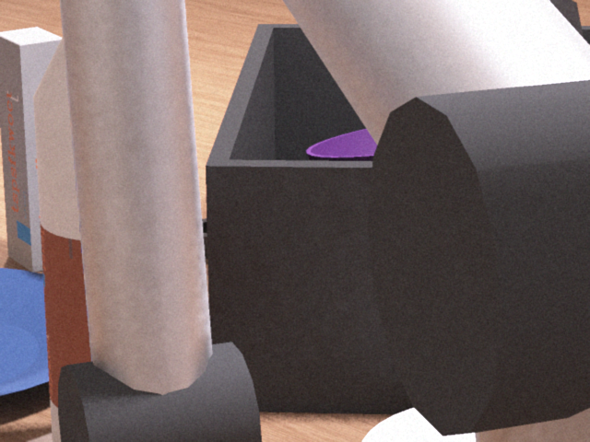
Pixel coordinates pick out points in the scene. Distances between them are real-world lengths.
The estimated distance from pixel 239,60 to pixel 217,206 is 0.97 m.
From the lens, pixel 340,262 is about 1.21 m away.
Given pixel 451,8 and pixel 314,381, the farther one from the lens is pixel 314,381.
